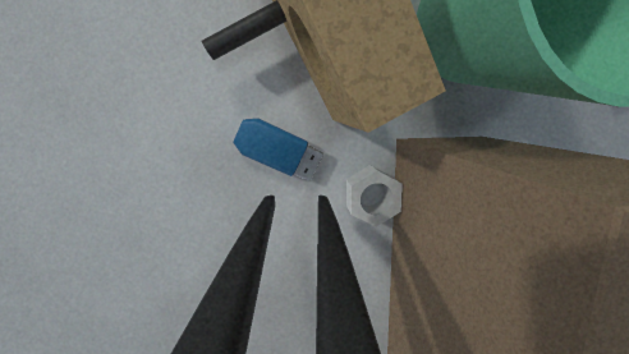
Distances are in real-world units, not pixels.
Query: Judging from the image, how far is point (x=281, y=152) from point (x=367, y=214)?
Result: 5.2 centimetres.
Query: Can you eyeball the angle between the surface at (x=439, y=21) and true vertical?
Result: 9 degrees.
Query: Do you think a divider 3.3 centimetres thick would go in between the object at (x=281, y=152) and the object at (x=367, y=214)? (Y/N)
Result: N.
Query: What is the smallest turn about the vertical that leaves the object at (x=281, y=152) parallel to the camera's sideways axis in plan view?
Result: 26 degrees.
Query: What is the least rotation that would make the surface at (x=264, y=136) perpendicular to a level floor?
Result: 89 degrees.
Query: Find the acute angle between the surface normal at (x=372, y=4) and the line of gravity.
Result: 0 degrees.
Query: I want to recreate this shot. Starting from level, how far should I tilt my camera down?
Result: 75 degrees.
